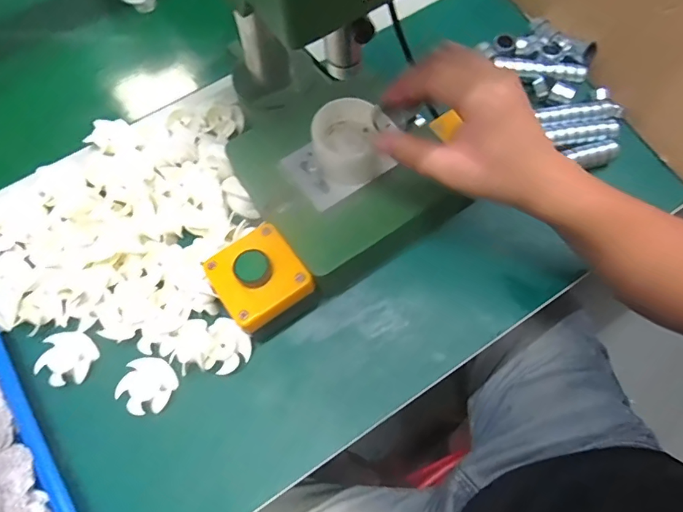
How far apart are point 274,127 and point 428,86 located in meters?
0.196

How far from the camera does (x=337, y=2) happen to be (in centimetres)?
17.5

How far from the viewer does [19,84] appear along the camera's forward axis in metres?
0.788

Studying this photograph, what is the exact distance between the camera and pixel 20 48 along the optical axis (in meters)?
0.768

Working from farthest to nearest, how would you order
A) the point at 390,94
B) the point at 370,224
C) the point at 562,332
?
the point at 562,332, the point at 370,224, the point at 390,94

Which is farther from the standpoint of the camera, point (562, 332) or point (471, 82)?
point (562, 332)

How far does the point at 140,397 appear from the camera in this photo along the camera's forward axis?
0.372m

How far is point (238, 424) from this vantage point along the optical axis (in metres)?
0.381

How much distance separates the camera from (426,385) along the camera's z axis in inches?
15.26

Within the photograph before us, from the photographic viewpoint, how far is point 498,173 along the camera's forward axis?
0.291 meters

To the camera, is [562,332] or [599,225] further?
[562,332]

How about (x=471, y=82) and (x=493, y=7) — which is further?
(x=493, y=7)

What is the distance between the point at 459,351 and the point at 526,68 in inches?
12.11

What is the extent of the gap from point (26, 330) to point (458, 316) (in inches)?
14.63

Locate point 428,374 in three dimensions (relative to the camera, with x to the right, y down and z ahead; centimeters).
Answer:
(7.4, 10.1, 39.0)

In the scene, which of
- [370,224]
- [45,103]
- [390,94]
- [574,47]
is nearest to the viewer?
[390,94]

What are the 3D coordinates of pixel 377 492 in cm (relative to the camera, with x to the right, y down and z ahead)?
(4.4, 28.4, 54.9)

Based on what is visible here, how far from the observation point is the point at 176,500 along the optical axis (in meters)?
0.358

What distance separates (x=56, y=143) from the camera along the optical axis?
847 mm

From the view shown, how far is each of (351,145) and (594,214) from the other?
0.600 feet

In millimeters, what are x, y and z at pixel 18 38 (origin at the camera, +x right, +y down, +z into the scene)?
(-523, -351, 761)

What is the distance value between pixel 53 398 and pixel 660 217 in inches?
19.38

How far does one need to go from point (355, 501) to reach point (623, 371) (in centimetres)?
51.8
